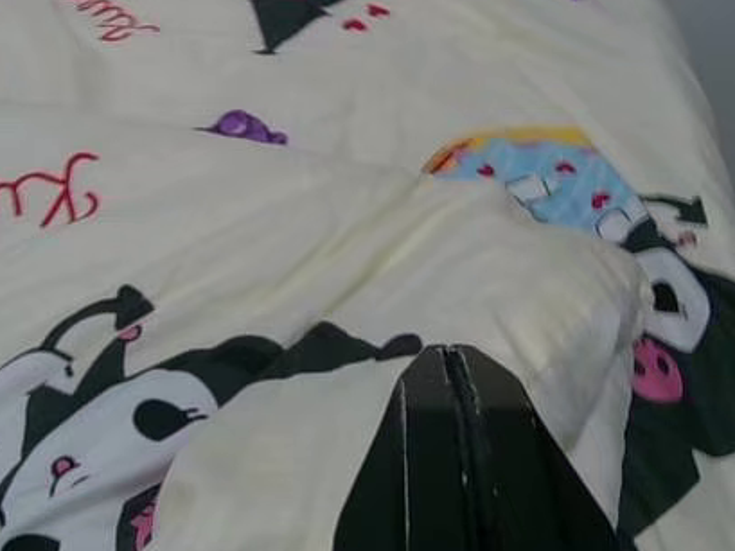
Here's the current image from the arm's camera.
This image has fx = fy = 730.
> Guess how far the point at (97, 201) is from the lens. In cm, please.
39 centimetres
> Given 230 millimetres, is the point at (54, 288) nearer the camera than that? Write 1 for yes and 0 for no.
0
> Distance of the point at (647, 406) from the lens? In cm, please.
38 centimetres
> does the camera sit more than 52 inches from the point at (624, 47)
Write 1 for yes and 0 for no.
0
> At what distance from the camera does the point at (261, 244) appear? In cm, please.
37 centimetres
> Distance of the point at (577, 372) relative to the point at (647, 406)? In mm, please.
115 millimetres
